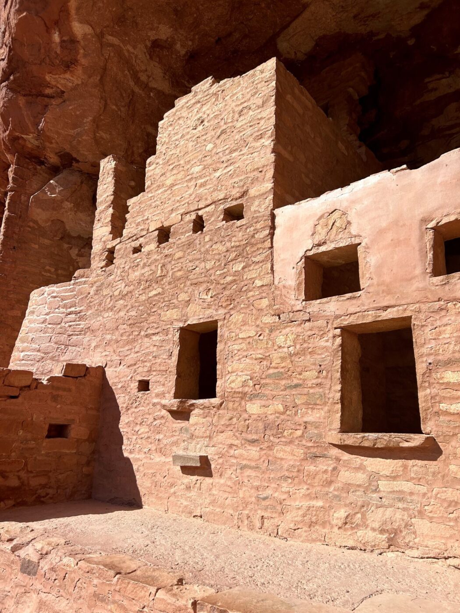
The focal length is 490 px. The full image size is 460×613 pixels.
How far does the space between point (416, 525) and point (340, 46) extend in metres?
8.66

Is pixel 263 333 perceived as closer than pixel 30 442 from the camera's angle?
Yes

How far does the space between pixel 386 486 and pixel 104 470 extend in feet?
12.0

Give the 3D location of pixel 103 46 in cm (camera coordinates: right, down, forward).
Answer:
(-233, -478, 898)

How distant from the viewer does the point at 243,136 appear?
556 centimetres

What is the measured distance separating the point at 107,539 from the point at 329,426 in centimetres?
203

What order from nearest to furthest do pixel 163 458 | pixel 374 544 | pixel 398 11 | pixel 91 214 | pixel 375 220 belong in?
pixel 374 544
pixel 375 220
pixel 163 458
pixel 398 11
pixel 91 214

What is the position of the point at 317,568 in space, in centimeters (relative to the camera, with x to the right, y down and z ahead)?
(58, 172, 321)

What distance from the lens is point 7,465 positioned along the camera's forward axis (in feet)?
17.5

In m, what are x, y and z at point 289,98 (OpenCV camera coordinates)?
(0.68, -2.39, 5.62)

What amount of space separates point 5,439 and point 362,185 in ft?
14.9

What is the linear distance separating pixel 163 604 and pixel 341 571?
1162mm

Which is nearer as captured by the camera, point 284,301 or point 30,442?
point 284,301

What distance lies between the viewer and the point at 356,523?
3.65 m

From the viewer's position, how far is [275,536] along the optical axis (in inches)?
160

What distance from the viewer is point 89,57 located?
8.97 m

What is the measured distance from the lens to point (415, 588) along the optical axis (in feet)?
9.32

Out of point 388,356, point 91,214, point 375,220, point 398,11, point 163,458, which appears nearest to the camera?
point 375,220

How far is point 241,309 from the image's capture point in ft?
16.2

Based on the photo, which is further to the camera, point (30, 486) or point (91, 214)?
point (91, 214)

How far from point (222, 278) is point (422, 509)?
9.42 feet

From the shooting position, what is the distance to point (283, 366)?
442cm

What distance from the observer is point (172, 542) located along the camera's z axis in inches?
154
